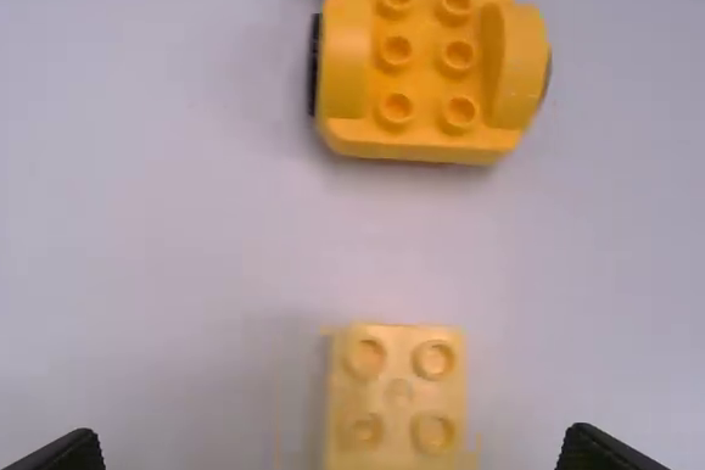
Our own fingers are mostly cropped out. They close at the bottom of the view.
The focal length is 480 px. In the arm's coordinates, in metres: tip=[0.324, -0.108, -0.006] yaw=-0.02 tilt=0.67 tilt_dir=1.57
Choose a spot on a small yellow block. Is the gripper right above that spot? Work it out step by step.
Small yellow block: pixel (399, 423)
Where the gripper would land: (333, 446)
Offset right in the image: about 0.015 m
Offset up in the image: about 0.005 m
Image right, in the arm's axes = (cos(yaw), sin(yaw)) = (cos(-0.02), sin(-0.02)) = (1.000, -0.020)
Image up, in the arm's axes = (-sin(yaw), cos(yaw)) = (0.020, 1.000)
Move = offset right * image right + offset up * image up = 0.015 * (1.000, -0.020) + 0.005 * (0.020, 1.000) = (0.015, 0.005) m
New position = tip + move = (0.324, -0.108) + (0.015, 0.005) = (0.339, -0.103) m
Length of the move = sqrt(0.015^2 + 0.005^2) = 0.016 m
Lined up (within 0.02 m)? 0.016 < 0.02, so yes
